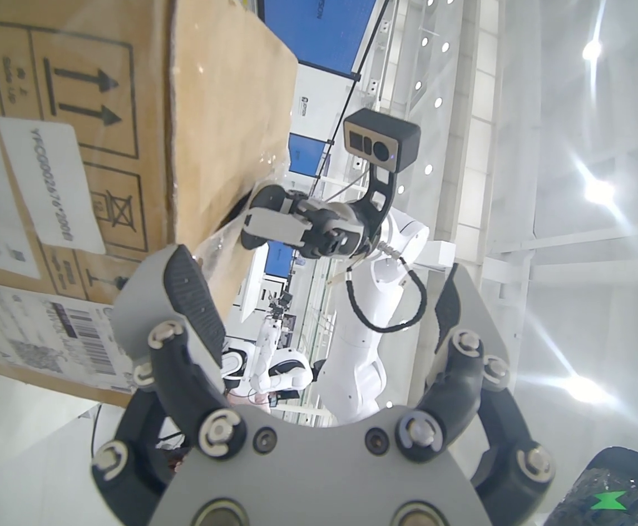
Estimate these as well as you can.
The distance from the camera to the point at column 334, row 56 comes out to one hundred two inches.
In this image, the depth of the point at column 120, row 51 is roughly three inches.
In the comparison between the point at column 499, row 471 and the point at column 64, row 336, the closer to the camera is the point at column 499, row 471.
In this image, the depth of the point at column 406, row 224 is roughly fourteen inches.
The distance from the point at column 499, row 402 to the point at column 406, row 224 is twelve inches.
